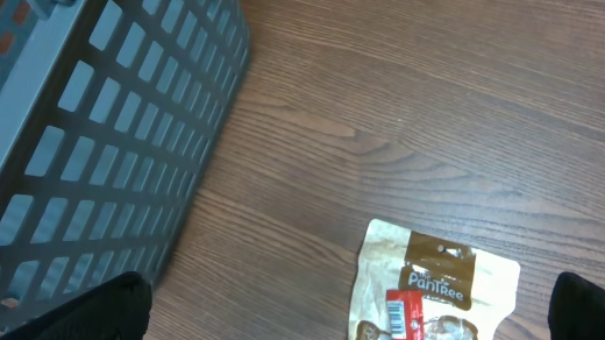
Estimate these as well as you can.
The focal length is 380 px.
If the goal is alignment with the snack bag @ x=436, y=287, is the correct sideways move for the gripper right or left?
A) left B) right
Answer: B
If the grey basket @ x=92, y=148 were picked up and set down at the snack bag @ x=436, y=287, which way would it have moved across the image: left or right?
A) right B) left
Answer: A
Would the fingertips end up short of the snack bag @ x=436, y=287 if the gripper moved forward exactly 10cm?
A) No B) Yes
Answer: B
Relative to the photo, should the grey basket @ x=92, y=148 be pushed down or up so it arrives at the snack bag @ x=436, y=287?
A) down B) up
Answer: A
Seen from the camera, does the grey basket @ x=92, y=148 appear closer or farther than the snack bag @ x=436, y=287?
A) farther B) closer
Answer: B
